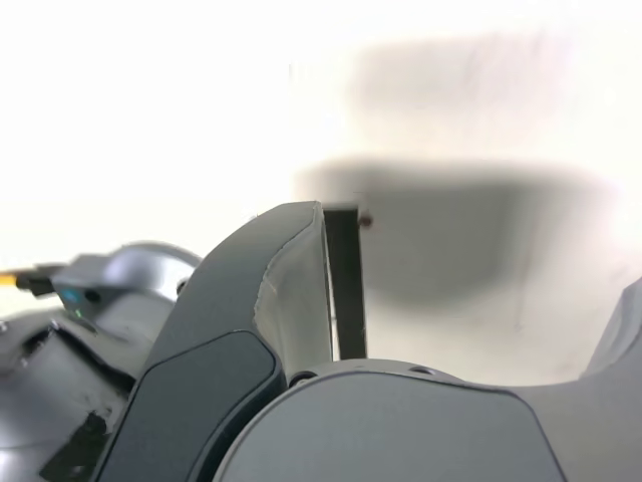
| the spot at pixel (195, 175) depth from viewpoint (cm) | 22 |
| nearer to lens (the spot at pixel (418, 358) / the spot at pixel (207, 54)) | spot at pixel (207, 54) |
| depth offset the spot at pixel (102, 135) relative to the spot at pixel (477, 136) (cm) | 3 |
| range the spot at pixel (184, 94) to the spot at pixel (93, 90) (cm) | 5 |
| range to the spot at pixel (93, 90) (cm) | 20 |
